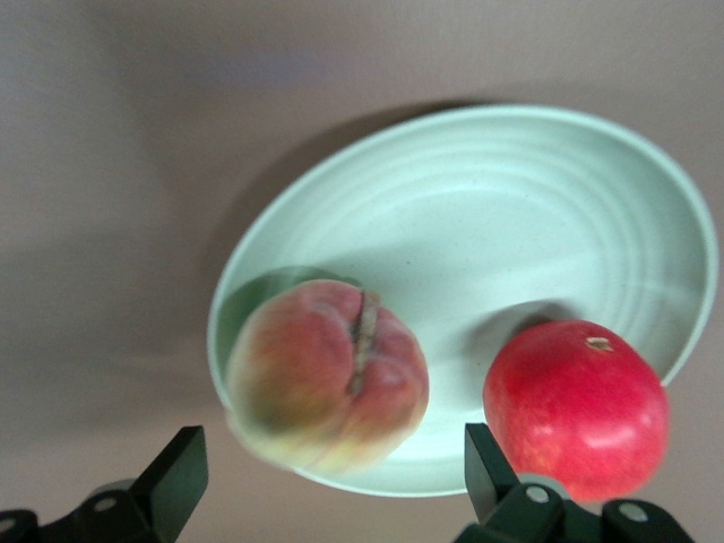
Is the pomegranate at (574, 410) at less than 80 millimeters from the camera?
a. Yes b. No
b
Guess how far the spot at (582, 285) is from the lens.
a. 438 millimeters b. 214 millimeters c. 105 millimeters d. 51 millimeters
b
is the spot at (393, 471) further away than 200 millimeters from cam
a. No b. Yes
b
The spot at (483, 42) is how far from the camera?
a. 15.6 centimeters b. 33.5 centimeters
a
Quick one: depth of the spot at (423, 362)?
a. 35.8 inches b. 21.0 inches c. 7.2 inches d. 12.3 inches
c
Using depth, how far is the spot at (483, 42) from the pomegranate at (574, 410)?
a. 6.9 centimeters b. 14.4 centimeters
b
